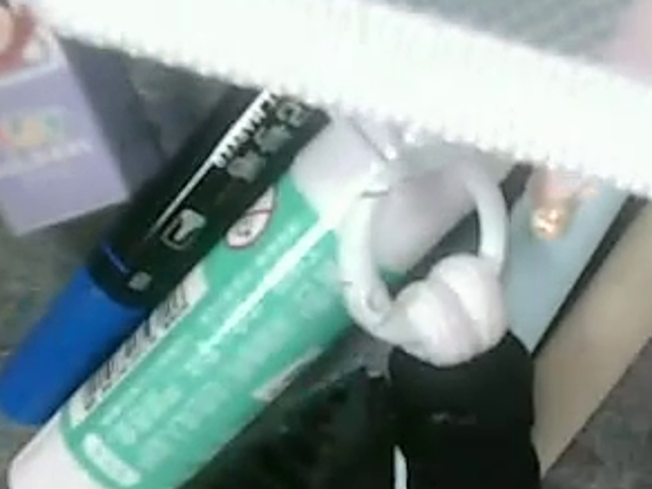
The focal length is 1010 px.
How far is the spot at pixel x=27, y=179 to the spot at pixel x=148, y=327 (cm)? 2.3 cm.
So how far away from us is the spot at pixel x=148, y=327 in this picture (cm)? 13.1 cm.
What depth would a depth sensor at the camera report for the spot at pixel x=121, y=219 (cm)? 13.2 cm.
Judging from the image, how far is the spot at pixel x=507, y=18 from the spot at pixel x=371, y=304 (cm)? 3.8 cm.
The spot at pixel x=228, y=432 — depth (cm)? 13.2 cm.
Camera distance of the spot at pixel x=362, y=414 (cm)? 11.8 cm.
